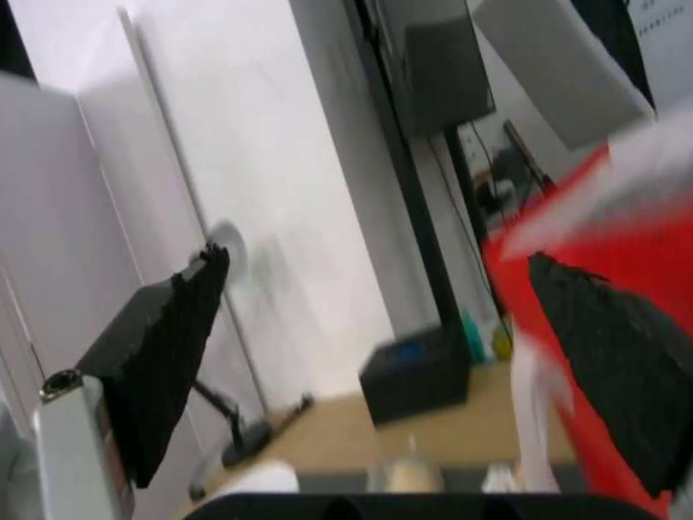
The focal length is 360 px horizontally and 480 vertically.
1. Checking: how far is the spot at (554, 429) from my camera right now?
~51.3 cm
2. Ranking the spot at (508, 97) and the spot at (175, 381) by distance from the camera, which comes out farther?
The spot at (508, 97)
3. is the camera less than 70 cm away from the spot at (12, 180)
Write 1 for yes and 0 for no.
0
